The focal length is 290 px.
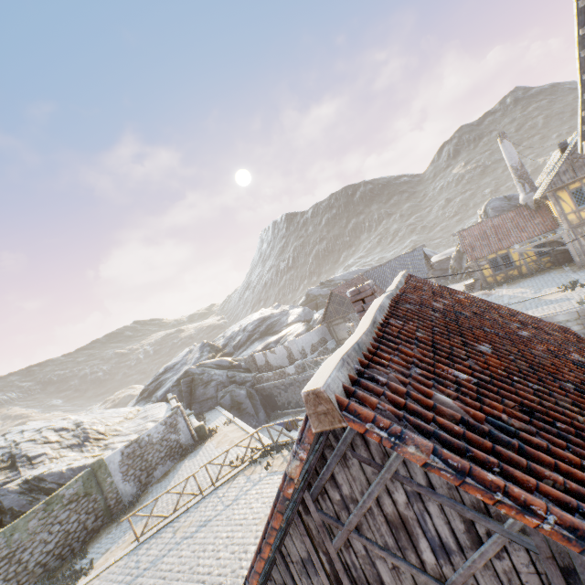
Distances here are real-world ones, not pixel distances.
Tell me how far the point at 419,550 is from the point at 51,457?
26.5 m

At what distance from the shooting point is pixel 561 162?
19625mm

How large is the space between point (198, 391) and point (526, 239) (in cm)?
3363

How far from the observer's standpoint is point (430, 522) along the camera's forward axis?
2.69 m

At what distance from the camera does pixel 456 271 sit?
36.9 metres

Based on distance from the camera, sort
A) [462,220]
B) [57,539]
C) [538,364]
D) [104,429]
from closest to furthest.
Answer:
[538,364] < [57,539] < [104,429] < [462,220]

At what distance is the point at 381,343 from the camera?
345 centimetres

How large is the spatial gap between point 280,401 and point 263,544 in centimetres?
2767

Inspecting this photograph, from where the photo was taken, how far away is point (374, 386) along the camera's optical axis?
245 cm

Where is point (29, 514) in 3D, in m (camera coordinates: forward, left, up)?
(13.51, 12.14, -10.24)

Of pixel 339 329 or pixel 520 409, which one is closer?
pixel 520 409

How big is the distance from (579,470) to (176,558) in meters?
13.4

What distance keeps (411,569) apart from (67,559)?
19072 mm

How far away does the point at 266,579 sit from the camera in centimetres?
371

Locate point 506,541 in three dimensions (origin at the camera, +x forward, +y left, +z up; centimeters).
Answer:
(241, -177, -205)

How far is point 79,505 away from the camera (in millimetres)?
15031

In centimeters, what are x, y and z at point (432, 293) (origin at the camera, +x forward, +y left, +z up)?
(709, -340, -3)

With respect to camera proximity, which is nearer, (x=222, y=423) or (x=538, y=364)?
(x=538, y=364)

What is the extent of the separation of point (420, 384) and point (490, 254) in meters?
29.2

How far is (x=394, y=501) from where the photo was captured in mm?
2807

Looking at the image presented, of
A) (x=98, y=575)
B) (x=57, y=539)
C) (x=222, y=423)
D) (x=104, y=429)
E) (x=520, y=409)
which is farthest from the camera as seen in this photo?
(x=104, y=429)

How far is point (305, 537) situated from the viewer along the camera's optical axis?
10.9ft

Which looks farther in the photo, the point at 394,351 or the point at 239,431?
the point at 239,431
